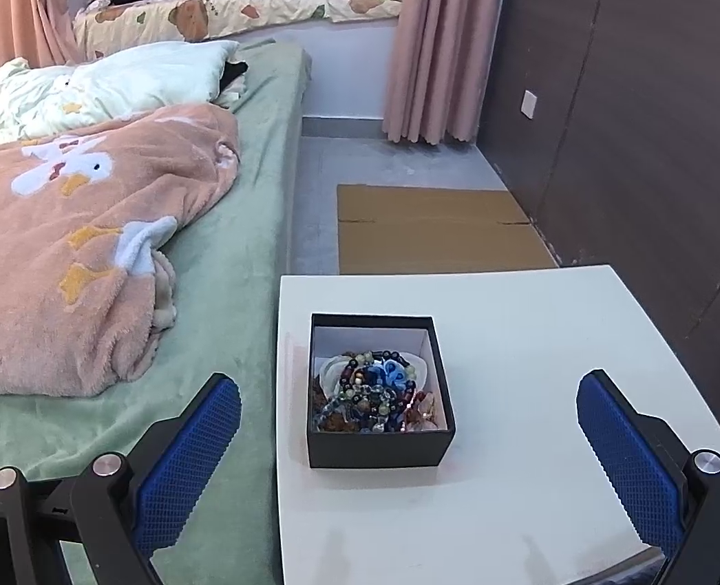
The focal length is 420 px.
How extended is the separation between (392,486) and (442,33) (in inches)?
65.36

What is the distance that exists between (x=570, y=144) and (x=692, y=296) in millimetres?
653

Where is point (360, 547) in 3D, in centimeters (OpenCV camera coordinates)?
(-0.5, 18.6, 26.8)

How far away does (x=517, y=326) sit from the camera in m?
0.44

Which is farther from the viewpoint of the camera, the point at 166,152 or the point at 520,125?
the point at 520,125

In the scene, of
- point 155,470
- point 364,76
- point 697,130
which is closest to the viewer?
point 155,470

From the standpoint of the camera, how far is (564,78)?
1.11 meters

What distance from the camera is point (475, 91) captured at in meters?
1.64

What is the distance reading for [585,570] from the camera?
241 mm

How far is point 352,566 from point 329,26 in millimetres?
1820

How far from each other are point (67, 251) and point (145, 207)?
0.427 ft

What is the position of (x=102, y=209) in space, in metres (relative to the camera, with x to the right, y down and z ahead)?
(-0.313, -0.091, 0.434)

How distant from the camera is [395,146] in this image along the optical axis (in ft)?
6.02

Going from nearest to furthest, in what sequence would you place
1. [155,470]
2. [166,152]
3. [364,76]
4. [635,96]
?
[155,470] → [166,152] → [635,96] → [364,76]

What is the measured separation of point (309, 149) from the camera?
1763 millimetres

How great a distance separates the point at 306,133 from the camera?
185.2 centimetres

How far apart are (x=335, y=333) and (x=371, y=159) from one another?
1.48 m

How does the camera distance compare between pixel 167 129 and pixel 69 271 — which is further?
pixel 167 129

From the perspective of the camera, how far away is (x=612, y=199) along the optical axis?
0.96 meters

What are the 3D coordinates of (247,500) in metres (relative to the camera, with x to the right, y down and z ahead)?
(-0.090, 0.162, 0.293)

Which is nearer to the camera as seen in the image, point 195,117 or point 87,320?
point 87,320

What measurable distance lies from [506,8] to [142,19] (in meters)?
1.59

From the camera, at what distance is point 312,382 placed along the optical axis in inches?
12.86
